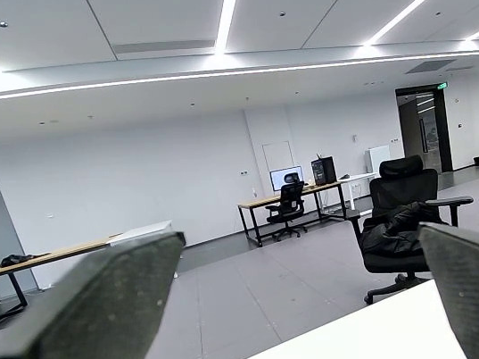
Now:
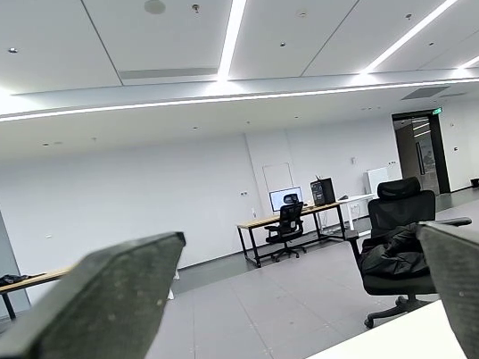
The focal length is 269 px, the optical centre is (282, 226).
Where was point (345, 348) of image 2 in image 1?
[348, 319]
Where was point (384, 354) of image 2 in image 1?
[386, 324]
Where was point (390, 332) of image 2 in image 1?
[391, 304]
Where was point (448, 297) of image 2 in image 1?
on the gripper
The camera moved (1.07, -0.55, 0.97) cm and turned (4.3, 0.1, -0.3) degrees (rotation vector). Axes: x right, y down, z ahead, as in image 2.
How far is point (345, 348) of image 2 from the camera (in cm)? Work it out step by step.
Same point in image 1: (348, 319)
Lens distortion: small
With the camera's turn undone = (348, 319) rotated by (-4.3, -0.1, 0.3) degrees = (349, 343)
Shift in y = 343 - 348 = -5 px, too small to triangulate
Depth: about 48.9 cm
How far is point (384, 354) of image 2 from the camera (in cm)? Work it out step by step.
Same point in image 1: (386, 324)
Lens distortion: small
With the camera's turn undone = (386, 324) rotated by (-4.3, -0.1, 0.3) degrees = (388, 348)
Shift in y = 348 - 354 = -6 px, too small to triangulate
Depth: about 45.6 cm
